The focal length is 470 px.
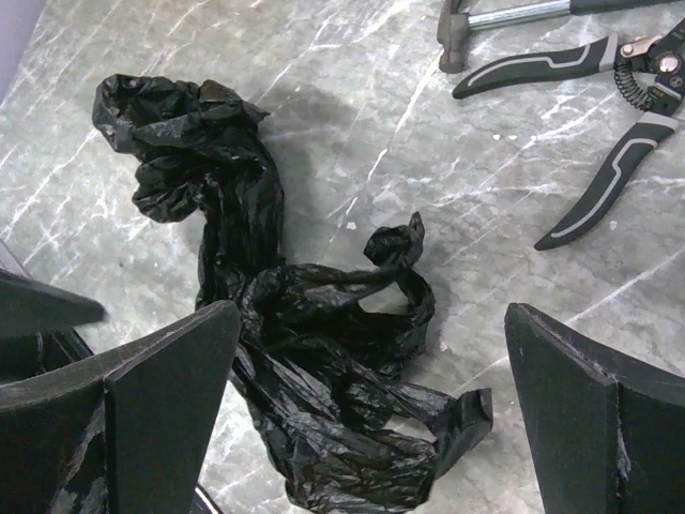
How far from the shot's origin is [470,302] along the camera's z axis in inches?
11.85

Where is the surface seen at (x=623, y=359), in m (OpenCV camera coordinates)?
(0.058, 0.021, 0.090)

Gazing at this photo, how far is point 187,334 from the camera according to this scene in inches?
4.69

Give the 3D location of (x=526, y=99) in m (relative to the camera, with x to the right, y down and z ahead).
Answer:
(0.121, -0.104, 0.294)

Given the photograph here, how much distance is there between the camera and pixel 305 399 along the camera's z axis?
0.294m

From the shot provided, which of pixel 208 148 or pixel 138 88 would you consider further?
pixel 138 88

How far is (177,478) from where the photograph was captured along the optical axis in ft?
0.371

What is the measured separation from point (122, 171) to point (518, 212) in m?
0.392

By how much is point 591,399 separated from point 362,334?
0.752ft

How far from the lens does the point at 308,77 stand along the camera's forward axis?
1.257 feet

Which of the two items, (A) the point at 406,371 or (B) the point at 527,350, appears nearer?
(B) the point at 527,350

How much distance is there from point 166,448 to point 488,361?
228 mm

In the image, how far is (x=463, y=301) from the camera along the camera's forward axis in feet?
0.995

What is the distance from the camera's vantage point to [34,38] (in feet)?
1.940

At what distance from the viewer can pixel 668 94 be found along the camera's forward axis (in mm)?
246

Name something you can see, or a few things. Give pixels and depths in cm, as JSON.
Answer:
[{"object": "trash bag", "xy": [243, 252], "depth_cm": 34.8}]

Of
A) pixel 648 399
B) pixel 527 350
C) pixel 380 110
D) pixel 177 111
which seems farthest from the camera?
pixel 177 111

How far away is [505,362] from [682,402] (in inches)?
9.28
